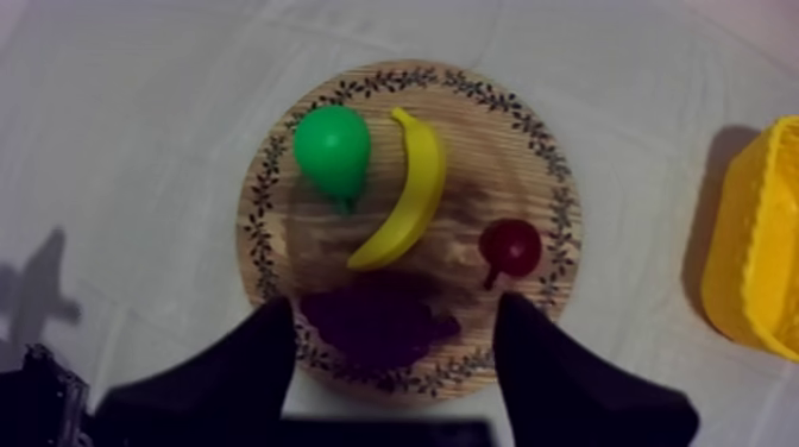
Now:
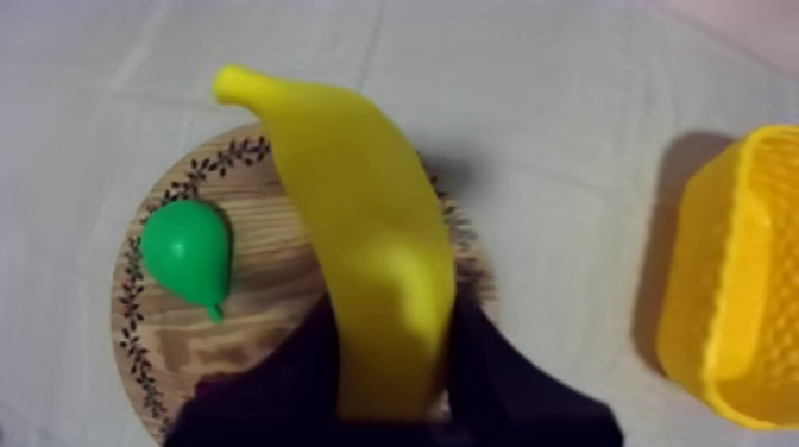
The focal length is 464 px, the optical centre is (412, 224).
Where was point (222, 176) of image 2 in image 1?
[367, 97]
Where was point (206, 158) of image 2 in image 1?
[353, 81]
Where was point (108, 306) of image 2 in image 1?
[238, 193]
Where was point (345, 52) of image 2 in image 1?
[476, 20]
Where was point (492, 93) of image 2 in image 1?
[587, 69]
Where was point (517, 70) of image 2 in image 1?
[607, 55]
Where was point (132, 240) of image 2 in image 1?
[274, 139]
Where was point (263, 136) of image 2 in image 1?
[406, 70]
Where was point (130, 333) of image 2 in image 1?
[256, 219]
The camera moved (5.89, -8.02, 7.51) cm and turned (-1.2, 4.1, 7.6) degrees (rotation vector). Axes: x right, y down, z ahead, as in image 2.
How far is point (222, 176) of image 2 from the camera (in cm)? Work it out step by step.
In image 1: (367, 97)
Lens distortion: too large to triangulate
Depth by eye ≈ 33.2 cm
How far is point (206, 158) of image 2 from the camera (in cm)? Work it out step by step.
In image 1: (353, 81)
Lens distortion: too large to triangulate
Depth by eye ≈ 33.1 cm
